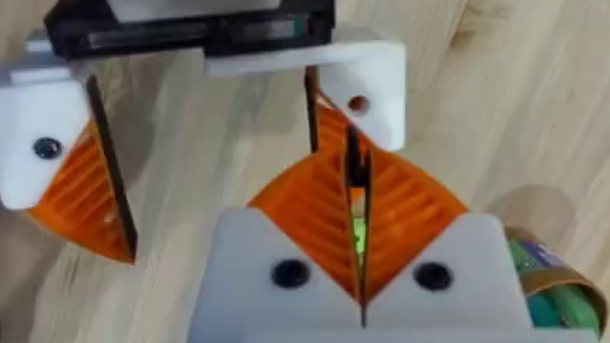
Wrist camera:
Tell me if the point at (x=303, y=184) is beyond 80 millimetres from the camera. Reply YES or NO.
YES
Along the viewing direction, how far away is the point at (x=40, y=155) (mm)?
The point at (x=40, y=155) sits about 217 millimetres away.
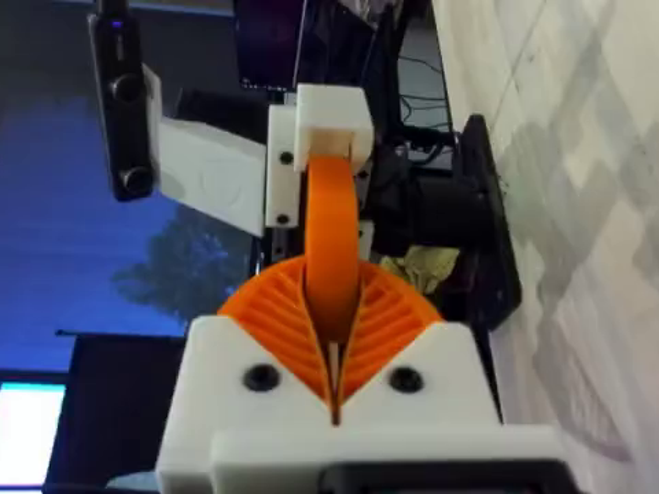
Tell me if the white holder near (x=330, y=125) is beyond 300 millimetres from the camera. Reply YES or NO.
NO
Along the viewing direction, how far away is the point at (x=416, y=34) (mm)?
The point at (x=416, y=34) sits about 3047 millimetres away.
